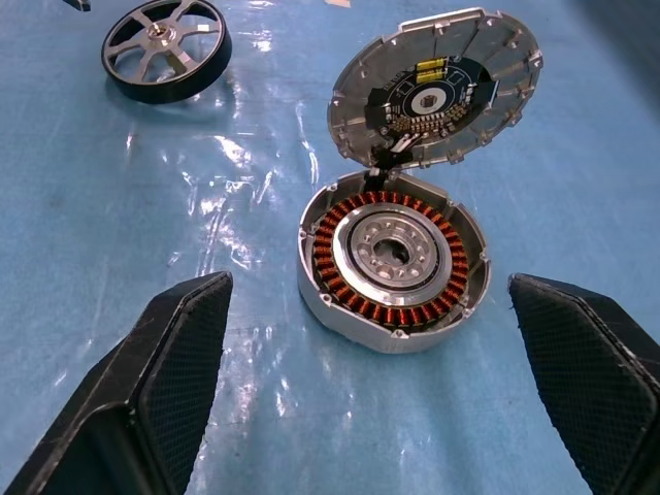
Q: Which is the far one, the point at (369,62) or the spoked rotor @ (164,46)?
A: the spoked rotor @ (164,46)
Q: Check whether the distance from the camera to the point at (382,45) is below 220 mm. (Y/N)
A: Y
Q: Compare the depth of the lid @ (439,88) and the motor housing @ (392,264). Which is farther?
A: the motor housing
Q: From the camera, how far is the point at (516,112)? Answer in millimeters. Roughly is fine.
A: approximately 180 mm
